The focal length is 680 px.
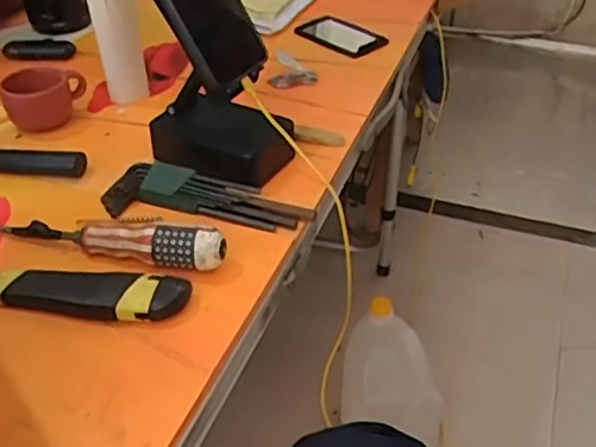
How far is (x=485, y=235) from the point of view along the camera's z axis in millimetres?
1378

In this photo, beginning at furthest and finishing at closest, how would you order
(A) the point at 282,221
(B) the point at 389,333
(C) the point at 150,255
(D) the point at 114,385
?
1. (B) the point at 389,333
2. (A) the point at 282,221
3. (C) the point at 150,255
4. (D) the point at 114,385

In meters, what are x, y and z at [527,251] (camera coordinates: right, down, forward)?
(0.457, 0.056, 1.350)

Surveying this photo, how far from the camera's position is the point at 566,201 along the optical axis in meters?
1.47

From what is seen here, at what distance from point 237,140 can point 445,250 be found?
860 millimetres

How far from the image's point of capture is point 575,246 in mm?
1344

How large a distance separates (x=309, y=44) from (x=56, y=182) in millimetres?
376

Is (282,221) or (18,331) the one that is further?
(282,221)

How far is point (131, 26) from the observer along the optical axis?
0.68m

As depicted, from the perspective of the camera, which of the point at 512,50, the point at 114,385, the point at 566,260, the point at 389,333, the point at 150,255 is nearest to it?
the point at 114,385

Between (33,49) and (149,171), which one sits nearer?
(149,171)

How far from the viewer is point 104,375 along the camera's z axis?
0.44 metres

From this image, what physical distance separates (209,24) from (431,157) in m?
0.96

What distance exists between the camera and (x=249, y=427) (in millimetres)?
1014

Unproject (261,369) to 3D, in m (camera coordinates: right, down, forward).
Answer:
(-0.059, 0.232, 1.073)

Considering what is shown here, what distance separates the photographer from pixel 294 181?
0.59 m

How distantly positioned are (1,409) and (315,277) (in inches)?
33.43

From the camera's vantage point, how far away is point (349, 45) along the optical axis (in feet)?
2.88

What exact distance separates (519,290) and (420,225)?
9.88 inches

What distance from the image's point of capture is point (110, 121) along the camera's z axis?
0.70m

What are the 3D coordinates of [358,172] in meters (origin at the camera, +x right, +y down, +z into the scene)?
(0.120, -0.100, 1.333)

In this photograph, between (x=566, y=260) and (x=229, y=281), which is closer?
(x=229, y=281)

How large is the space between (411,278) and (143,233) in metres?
0.85
